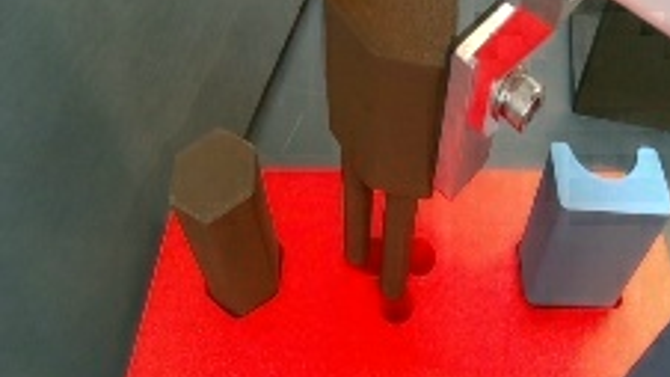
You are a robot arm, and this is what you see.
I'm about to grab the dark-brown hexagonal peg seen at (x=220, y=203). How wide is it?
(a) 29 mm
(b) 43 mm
a
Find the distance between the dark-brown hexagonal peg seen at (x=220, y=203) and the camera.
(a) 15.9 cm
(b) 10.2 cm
a
